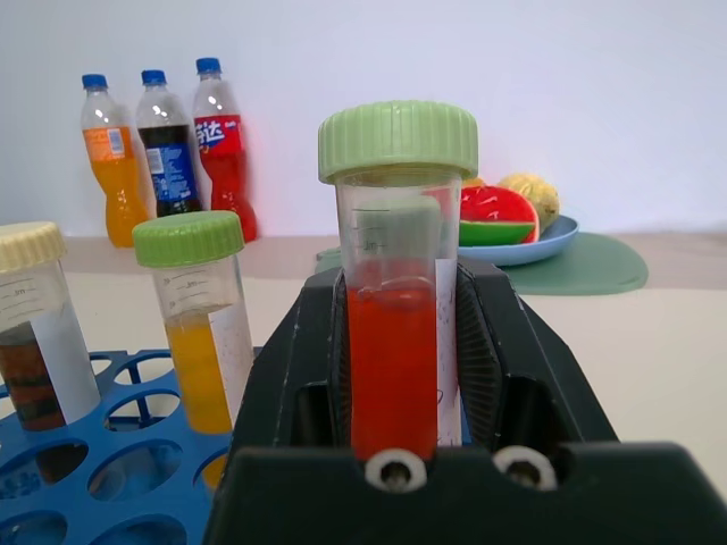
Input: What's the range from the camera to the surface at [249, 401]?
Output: 2.6 inches
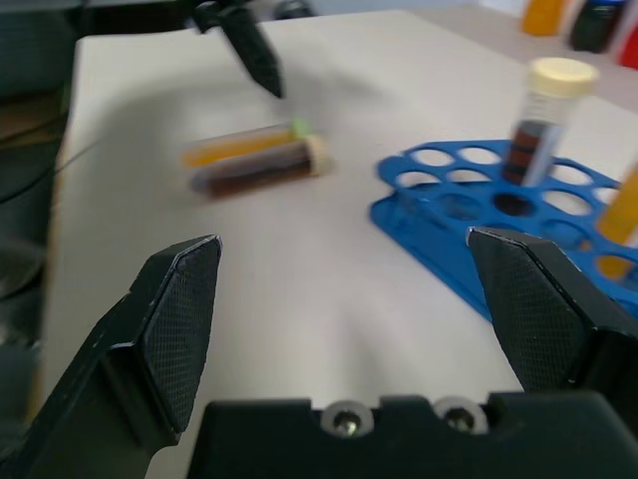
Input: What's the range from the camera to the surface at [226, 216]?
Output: 11.7 inches
